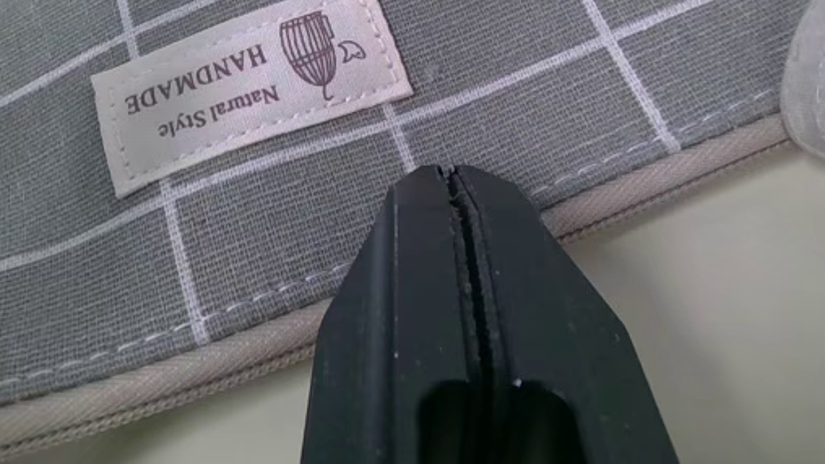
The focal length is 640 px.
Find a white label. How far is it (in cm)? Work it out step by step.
Location: (310, 59)
Edges: (102, 133), (389, 33)
Apparent size = sqrt((389 - 102)^2 + (133 - 33)^2) = 304 px
True size: about 5.4 cm
Distance from the camera = focal length * true size / apparent size = 640 * 5.4 / 304 = 11.4 cm
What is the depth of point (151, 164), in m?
0.109
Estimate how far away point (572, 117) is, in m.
0.099
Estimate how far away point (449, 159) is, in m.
0.101
